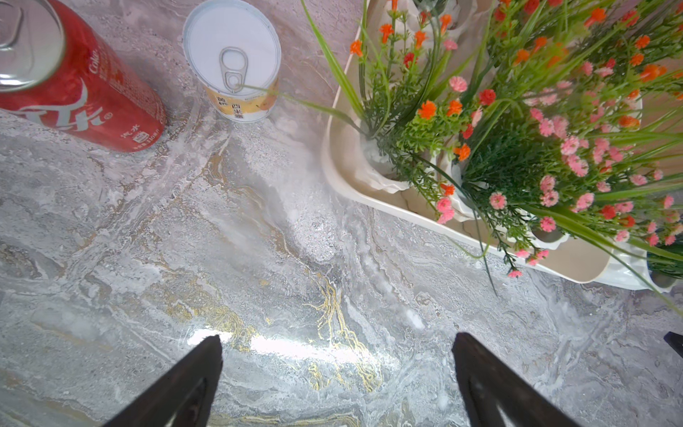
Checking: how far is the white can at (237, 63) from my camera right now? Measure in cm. Its depth is about 19.7 centimetres.
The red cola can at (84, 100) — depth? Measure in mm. 140 millimetres from the camera.
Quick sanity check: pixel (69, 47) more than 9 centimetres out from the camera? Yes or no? yes
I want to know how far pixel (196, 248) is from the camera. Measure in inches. 9.5 inches, roughly.
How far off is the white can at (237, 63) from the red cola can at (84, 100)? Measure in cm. approx 10.2 centimetres
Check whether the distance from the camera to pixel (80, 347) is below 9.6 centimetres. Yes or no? no
